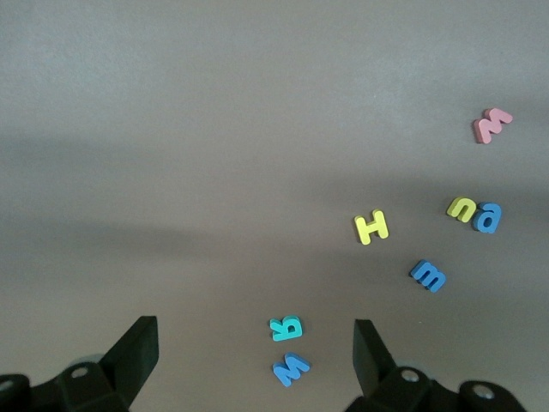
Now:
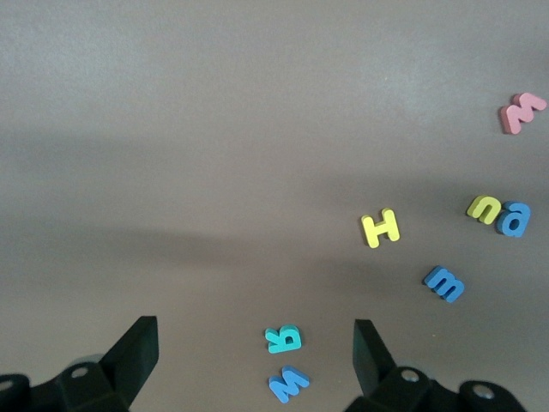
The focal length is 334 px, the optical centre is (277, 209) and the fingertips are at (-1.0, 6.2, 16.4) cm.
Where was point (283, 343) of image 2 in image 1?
[286, 332]
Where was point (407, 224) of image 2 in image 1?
[394, 223]
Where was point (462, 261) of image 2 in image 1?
[443, 255]
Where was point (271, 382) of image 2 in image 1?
[275, 367]
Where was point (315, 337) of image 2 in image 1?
[314, 326]
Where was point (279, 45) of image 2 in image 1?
[280, 66]
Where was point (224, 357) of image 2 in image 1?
[231, 346]
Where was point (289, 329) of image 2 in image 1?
[291, 319]
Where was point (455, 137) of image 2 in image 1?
[436, 146]
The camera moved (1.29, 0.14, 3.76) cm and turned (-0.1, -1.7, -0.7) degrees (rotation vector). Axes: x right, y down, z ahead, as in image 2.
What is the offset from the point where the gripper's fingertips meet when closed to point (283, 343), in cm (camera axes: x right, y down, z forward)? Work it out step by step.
Same point in image 1: (286, 332)
Lens distortion: small
Without the rotation = (286, 332) rotated by (0.1, 1.7, 0.7) degrees = (294, 332)
Parallax in x = 294 - 283 = 11 px
Pixels from centre = 294 - 277 = 17 px
Depth = (focal length * move right - pixels from centre * move ahead) / parallax = (334 * 1.29 - 17 * 3.76) / 11 = (430.86 - 63.92) / 11 = 366.94 / 11 = 33.4 cm
Right of the camera = (x - centre x) * depth / focal length = (283 - 277) * 33.4 / 334 = 0.6 cm
Down from the camera = (y - centre y) * depth / focal length = (343 - 209) * 33.4 / 334 = 13.4 cm
From the fingertips = (right, down, depth) - fingertips = (0.6, 13.4, 33.4) - (-1.0, 6.2, 16.4) = (1.6, 7.2, 17.0) cm
Between the fingers? no
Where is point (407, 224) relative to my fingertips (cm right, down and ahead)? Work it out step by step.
Same point in image 1: (394, 223)
Lens distortion: small
Without the rotation = (394, 223) rotated by (0.1, 1.7, 0.7) degrees = (405, 224)
Parallax in x = 405 - 407 = -2 px, too small to triangulate
Depth: about 31.7 cm
Right of the camera = (x - centre x) * depth / focal length = (407 - 277) * 31.7 / 334 = 12.3 cm
Down from the camera = (y - centre y) * depth / focal length = (224 - 209) * 31.7 / 334 = 1.4 cm
From the fingertips = (right, down, depth) - fingertips = (12.3, 1.4, 31.7) - (-1.0, 6.2, 16.4) = (13.3, -4.8, 15.3) cm
Between the fingers? no
